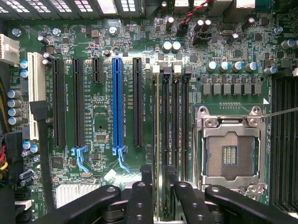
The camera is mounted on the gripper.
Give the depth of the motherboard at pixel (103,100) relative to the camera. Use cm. 19.1cm
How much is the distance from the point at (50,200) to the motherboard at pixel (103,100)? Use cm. 12.0cm
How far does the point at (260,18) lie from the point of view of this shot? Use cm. 18.8cm
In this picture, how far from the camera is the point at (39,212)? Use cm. 19.7cm
